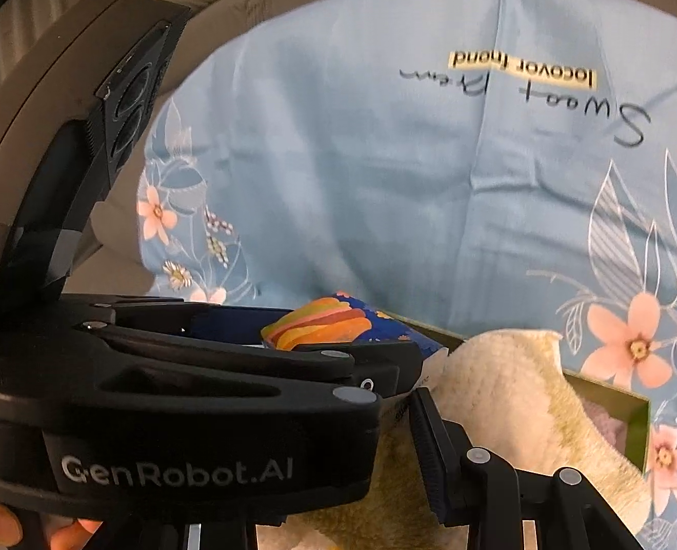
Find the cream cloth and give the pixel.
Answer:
(509, 390)

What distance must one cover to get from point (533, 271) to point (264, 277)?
0.300 metres

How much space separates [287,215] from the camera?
30.6 centimetres

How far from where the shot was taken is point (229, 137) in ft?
1.041

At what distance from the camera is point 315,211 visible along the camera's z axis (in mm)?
284

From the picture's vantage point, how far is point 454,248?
8.46 inches

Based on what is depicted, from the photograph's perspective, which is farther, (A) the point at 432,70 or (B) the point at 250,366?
(A) the point at 432,70

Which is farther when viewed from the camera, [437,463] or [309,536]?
[309,536]

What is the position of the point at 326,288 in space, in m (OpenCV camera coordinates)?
(-0.011, 0.013, 0.315)

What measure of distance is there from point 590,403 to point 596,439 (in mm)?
87

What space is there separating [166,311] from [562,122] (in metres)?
0.235

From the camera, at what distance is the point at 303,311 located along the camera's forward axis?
0.142 m

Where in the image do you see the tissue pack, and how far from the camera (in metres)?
(324, 326), 0.131 metres

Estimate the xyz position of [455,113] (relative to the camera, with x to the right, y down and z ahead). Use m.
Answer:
(0.075, -0.111, 0.183)

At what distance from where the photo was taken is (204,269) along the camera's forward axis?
45.2 centimetres

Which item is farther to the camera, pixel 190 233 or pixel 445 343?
pixel 190 233

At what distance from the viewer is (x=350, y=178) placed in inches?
9.85

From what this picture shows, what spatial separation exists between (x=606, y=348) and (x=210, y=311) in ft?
0.816

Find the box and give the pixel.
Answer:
(637,426)

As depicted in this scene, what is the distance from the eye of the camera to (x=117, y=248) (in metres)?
0.601
